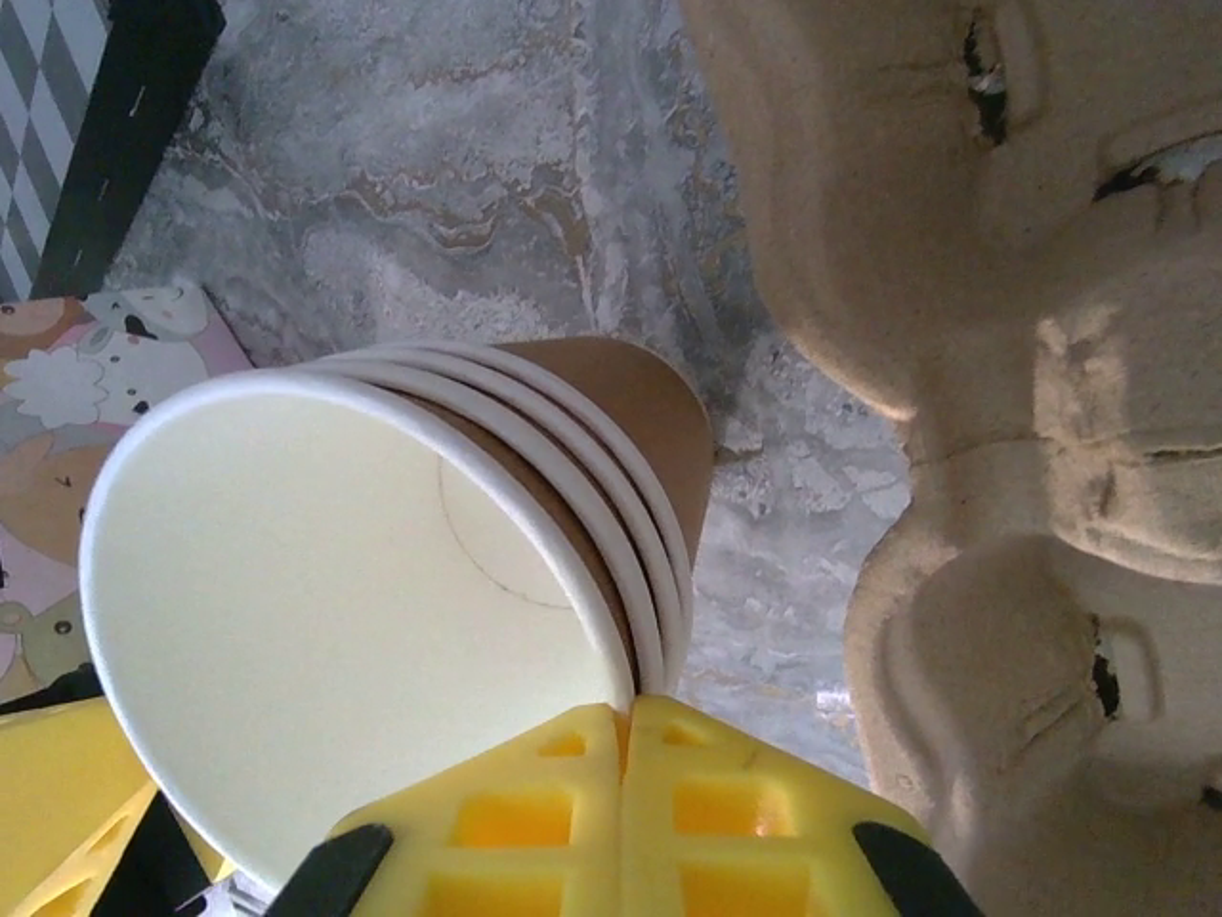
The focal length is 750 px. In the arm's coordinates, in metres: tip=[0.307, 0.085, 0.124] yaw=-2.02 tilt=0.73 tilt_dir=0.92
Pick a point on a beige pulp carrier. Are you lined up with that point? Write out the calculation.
Beige pulp carrier: at (993, 478)
Where the gripper would land, going straight down: (668, 705)
Gap right in the image ≈ 0.025 m
Gap up in the image ≈ 0.026 m
Image right, in the arm's axes = (cos(yaw), sin(yaw)) = (cos(-2.02), sin(-2.02)) = (-0.434, -0.901)
Image up, in the arm's axes = (-sin(yaw), cos(yaw)) = (0.901, -0.434)
Move = gap right × image right + gap up × image up = 0.025 × (-0.434, -0.901) + 0.026 × (0.901, -0.434) = (0.013, -0.034) m
Goal = tip + move = (0.307, 0.085) + (0.013, -0.034) = (0.320, 0.051) m
Length of the move = √(0.013² + (-0.034)²) = 0.036 m
Lined up (within 0.02 m)? 0.036 ≥ 0.02, so no
